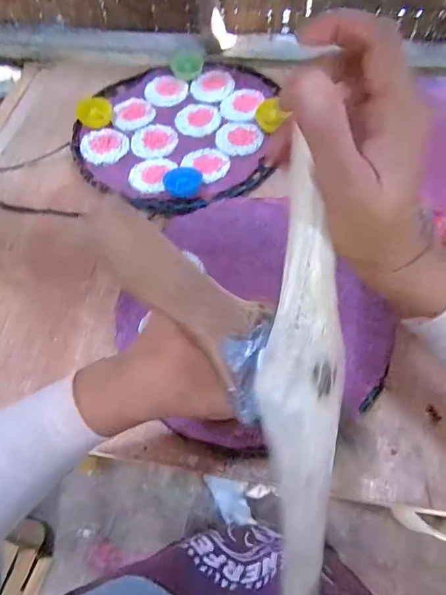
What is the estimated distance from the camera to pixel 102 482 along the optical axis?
126.1 cm

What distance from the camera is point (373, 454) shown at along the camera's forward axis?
45.3cm

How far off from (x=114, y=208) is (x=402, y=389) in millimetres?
470

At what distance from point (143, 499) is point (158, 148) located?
3.388 feet

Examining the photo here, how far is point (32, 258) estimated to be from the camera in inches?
23.22

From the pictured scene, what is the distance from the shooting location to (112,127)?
70.7cm

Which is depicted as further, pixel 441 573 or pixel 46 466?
pixel 441 573

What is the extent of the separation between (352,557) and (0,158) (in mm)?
1283

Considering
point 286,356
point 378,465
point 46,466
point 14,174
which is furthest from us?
point 14,174

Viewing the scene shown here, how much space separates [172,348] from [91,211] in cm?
43.9

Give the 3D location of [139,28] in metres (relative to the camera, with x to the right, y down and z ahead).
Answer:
(-0.184, -0.594, 0.897)

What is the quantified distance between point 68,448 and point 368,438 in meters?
0.34

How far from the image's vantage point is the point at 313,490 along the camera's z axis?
8.90 inches

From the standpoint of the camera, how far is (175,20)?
865mm

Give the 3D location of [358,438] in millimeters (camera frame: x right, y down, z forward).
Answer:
(153, 160, 460)

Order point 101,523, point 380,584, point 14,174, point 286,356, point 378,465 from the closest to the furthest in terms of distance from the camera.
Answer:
point 286,356
point 378,465
point 14,174
point 380,584
point 101,523

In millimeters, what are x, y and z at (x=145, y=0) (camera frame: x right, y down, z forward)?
(-163, -621, 849)

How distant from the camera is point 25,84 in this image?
80.0cm

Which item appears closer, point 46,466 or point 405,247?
point 405,247

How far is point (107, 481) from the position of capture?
1262 millimetres

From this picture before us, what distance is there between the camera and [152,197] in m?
0.62

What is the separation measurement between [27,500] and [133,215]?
0.42 metres

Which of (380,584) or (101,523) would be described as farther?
(101,523)
